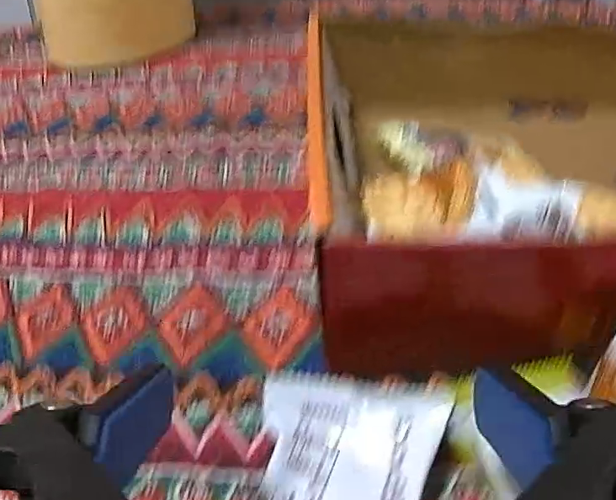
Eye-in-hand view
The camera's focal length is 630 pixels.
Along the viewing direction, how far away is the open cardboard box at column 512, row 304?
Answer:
21.1 centimetres
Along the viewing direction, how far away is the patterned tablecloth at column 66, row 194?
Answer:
35.0 centimetres
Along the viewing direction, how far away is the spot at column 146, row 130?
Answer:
40.5 centimetres
